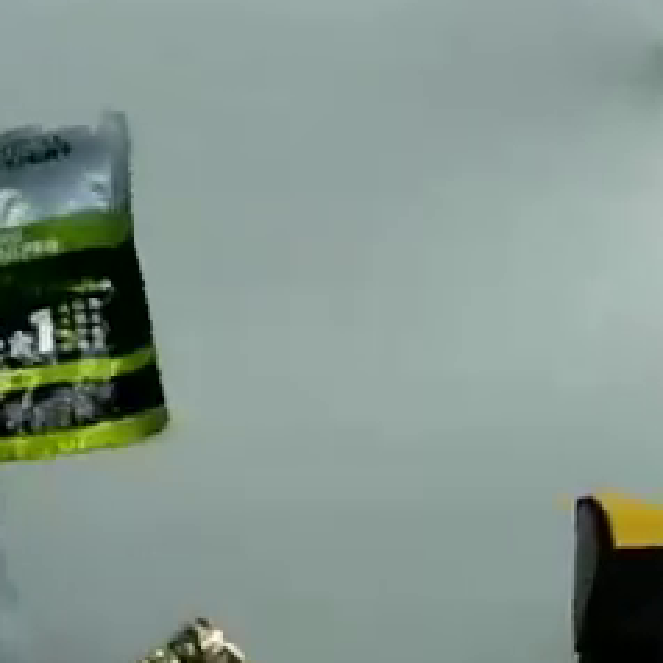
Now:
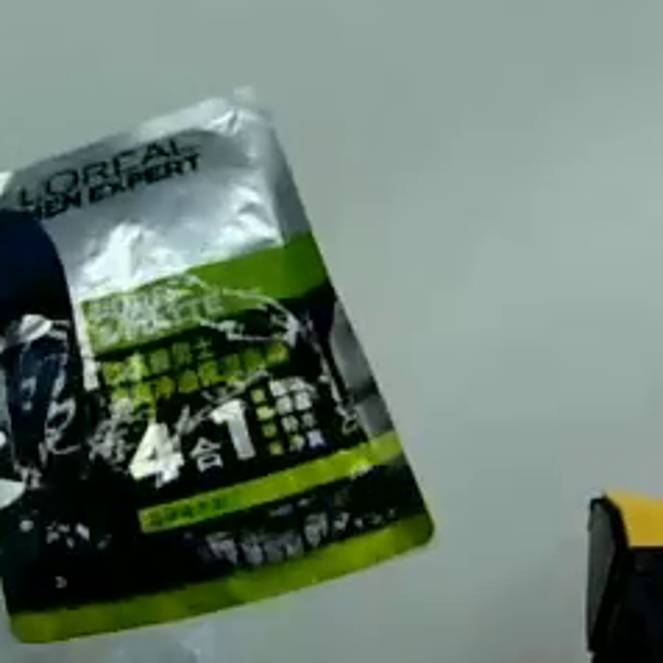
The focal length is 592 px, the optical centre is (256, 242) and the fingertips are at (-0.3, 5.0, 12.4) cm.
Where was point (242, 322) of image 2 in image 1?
[68, 260]
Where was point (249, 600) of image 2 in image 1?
[26, 457]
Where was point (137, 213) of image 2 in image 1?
[18, 182]
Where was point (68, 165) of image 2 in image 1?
out of view
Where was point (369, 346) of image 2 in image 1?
[153, 289]
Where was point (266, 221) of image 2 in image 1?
[104, 196]
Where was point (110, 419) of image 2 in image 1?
out of view
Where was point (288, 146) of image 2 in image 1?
[134, 148]
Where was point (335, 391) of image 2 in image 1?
[119, 315]
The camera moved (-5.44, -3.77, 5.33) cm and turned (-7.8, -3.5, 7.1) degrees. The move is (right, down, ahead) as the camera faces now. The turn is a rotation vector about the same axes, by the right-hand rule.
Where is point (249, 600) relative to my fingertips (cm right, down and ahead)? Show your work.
Match in image 1: (26, 457)
Lens distortion: too large to triangulate
Estimated depth ≈ 13.0 cm
Right of the camera ≈ -0.2 cm
Down from the camera ≈ 9.1 cm
Offset = (right, down, depth) - fingertips = (-0.2, 9.1, 13.0) - (-0.3, 5.0, 12.4) = (0.1, 4.1, 0.6) cm
Would closing now pinch that exact spot? no
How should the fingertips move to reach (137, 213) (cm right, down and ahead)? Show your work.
Match in image 1: (18, 182)
Lens distortion: too large to triangulate
Estimated depth ≈ 19.1 cm
Right of the camera = (x - centre x) · depth / focal length = (137 - 256) · 19.1 / 592 = -3.8 cm
Down from the camera = (y - centre y) · depth / focal length = (213 - 242) · 19.1 / 592 = -0.9 cm
Offset = (right, down, depth) - fingertips = (-3.8, -0.9, 19.1) - (-0.3, 5.0, 12.4) = (-3.5, -5.9, 6.7) cm
Would closing now pinch that exact spot? no
